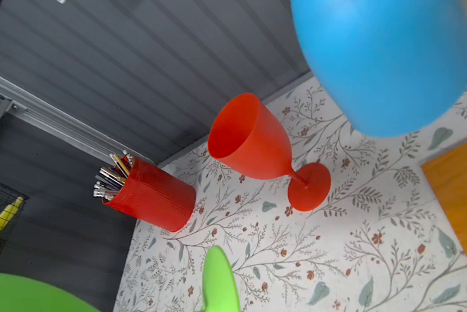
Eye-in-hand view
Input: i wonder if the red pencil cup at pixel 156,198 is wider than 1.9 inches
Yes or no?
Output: yes
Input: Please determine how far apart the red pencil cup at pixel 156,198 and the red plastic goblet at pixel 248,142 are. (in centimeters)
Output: Roughly 33 centimeters in a straight line.
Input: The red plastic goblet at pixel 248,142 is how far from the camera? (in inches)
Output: The camera is 12 inches from the red plastic goblet at pixel 248,142.
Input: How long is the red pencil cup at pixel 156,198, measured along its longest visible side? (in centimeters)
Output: It comes to about 15 centimeters.
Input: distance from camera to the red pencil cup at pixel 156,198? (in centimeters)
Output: I'd say 57 centimeters.
